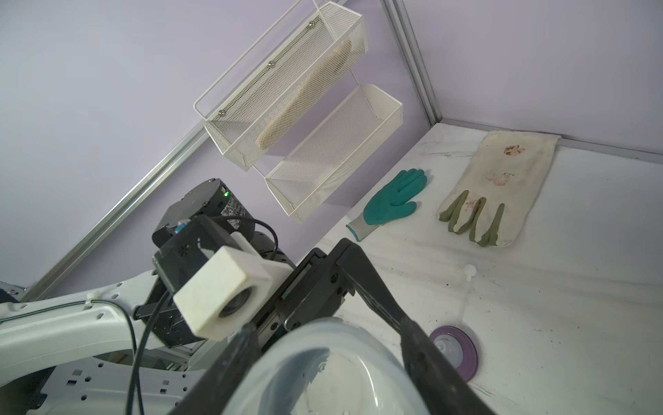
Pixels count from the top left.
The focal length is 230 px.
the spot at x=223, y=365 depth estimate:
7 cm
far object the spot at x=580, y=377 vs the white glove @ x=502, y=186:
the white glove @ x=502, y=186
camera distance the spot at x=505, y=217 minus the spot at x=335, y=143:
-19 cm
